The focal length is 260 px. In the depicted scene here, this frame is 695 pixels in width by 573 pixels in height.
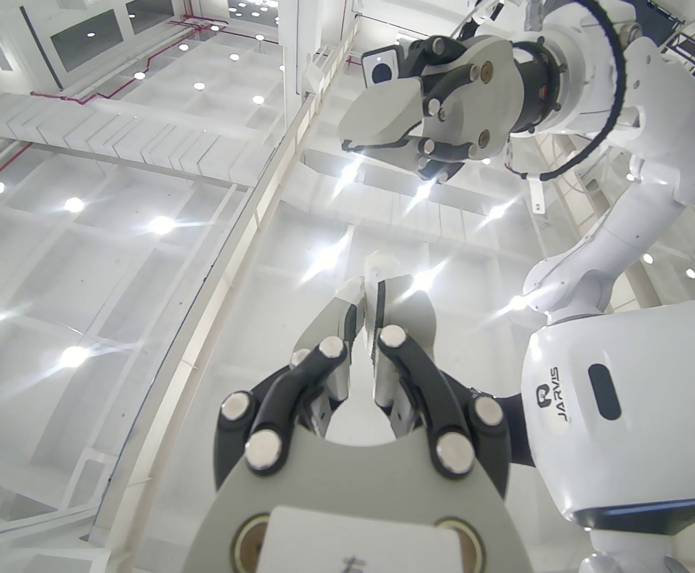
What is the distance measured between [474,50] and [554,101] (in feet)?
0.306

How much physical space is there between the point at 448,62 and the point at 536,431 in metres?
0.466

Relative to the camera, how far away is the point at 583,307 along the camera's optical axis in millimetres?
466

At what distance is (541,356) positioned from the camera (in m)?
0.393

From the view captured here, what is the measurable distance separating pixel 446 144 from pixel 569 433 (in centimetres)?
39.0

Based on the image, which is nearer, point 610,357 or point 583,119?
point 583,119

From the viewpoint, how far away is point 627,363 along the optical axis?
0.293 metres

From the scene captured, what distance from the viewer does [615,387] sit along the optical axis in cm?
29.4

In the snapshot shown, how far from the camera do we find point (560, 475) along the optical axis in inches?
12.35

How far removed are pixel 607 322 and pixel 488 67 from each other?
0.377 meters

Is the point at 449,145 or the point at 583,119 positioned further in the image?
the point at 583,119

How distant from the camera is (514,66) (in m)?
0.158

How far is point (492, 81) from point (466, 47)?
25mm

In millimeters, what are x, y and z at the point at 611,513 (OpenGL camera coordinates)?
(297, -281, -257)

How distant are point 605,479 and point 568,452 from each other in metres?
0.045

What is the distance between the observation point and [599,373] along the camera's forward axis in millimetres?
312

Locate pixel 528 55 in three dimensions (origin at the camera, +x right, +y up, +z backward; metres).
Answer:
(0.123, 0.149, -0.174)

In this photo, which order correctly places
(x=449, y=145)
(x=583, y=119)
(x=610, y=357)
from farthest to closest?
(x=610, y=357), (x=583, y=119), (x=449, y=145)

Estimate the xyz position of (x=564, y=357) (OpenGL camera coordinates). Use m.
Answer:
(0.298, -0.123, -0.352)

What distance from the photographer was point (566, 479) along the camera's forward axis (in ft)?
1.001

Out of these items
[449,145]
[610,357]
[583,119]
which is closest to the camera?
[449,145]

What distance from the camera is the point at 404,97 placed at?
0.138 meters
